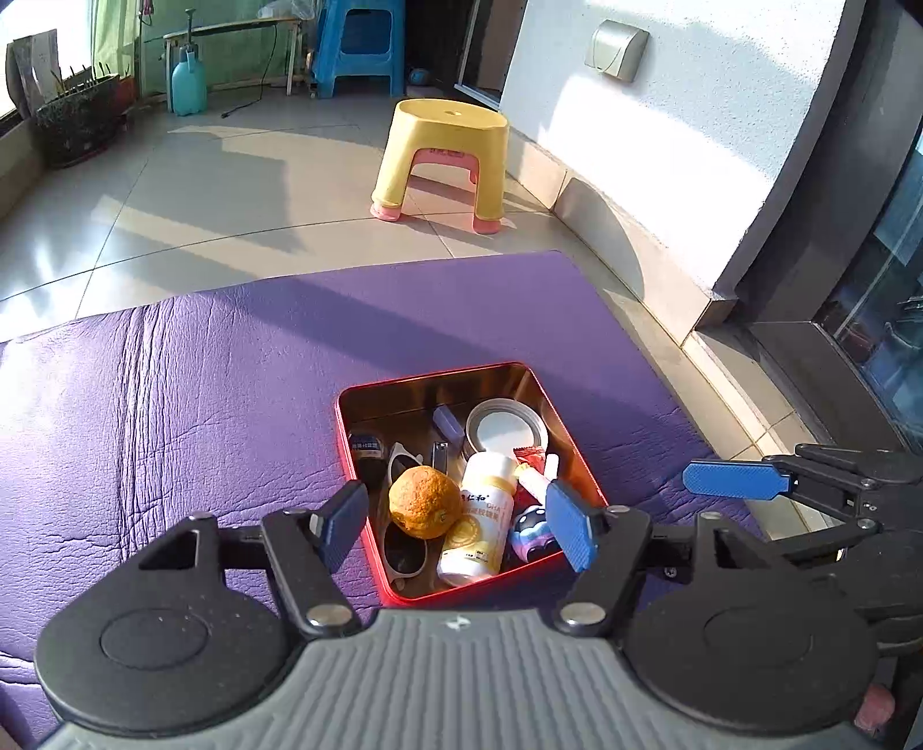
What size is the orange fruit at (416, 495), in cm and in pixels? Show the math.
Real size ≈ 5.0 cm
Edge pixels: (397, 479), (451, 525)
Size in the image = √((451 - 397)² + (525 - 479)²) = 71 px
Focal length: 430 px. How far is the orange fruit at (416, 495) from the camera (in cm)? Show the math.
Distance = focal length × real size / size in the image = 430 × 5.0 / 71 = 30.3 cm
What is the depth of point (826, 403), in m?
0.454
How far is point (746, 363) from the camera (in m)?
0.559
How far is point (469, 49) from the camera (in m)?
1.268
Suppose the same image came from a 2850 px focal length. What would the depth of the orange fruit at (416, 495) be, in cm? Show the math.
Distance = focal length × real size / size in the image = 2850 × 5.0 / 71 = 200.7 cm
